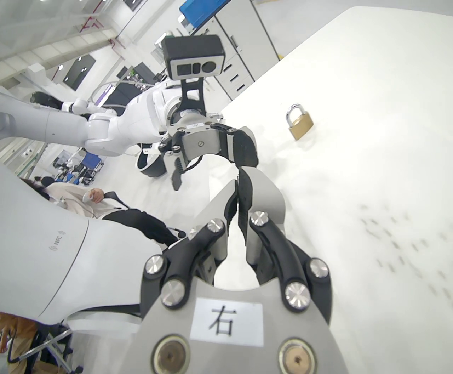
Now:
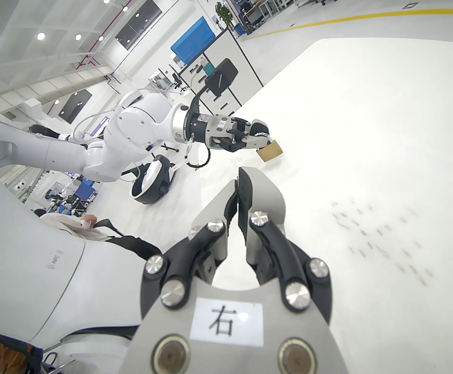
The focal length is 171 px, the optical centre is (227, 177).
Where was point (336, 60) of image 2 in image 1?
[373, 34]
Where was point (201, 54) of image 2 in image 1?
[213, 16]
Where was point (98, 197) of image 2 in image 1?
[104, 167]
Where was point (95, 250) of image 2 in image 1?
[98, 229]
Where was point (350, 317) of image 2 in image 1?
[366, 334]
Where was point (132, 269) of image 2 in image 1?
[136, 248]
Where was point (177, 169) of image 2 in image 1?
hidden
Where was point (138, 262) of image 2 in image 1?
[142, 241]
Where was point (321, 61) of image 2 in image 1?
[355, 33]
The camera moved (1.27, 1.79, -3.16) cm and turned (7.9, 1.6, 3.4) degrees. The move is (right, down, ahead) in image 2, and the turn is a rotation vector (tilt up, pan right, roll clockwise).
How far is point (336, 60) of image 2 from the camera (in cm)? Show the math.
Same point in image 1: (373, 34)
Lens distortion: too large to triangulate
Estimated depth ≈ 41.9 cm
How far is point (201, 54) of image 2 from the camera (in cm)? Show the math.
Same point in image 1: (213, 16)
Lens distortion: too large to triangulate
Estimated depth ≈ 193.4 cm
